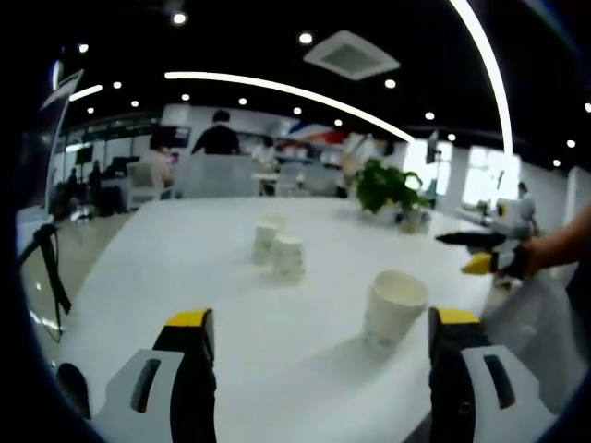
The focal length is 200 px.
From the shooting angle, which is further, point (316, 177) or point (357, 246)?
point (316, 177)

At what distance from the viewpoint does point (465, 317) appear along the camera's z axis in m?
0.073

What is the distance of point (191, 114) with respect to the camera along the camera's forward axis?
3.639 meters

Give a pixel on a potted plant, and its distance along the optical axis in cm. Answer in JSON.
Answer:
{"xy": [389, 189], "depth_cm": 79.2}

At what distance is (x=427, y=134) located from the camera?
15.405ft

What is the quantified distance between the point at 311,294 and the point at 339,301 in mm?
49

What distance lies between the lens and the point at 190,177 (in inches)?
35.95

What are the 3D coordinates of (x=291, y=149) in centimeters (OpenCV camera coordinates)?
(-67.1, -219.5, 521.8)

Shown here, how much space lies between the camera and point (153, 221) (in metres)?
0.542

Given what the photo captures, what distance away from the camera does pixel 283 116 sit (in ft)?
15.975

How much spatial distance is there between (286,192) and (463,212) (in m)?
2.972

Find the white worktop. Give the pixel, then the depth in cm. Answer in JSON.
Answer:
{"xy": [185, 277], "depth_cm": 30.4}

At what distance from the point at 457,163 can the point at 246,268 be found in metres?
5.855

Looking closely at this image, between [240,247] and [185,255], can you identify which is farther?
[240,247]

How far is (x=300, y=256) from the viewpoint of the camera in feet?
1.113

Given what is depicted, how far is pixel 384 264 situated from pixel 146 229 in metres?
0.735

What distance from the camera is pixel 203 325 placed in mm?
79

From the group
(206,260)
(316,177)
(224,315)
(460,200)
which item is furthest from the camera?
(460,200)

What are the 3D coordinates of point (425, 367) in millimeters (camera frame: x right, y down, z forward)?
(144, 184, 178)
